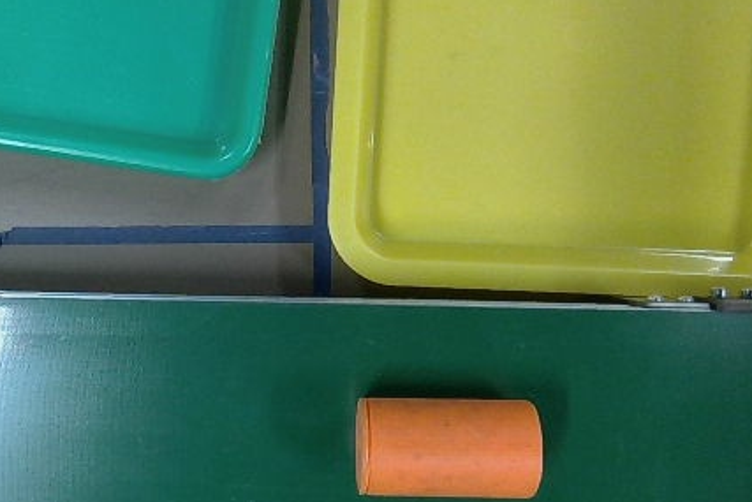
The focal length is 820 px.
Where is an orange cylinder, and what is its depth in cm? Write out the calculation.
Position in the image: (421, 446)
Endpoints: (356, 446), (541, 449)
Apparent size = sqrt((541 - 356)**2 + (449 - 446)**2) = 185 px
Real size ~ 8.3 cm
Depth = focal length * real size / apparent size = 820 * 8.3 / 185 = 36.8 cm
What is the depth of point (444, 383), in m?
0.399
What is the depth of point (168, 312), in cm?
39.5
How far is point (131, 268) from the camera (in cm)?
46.3
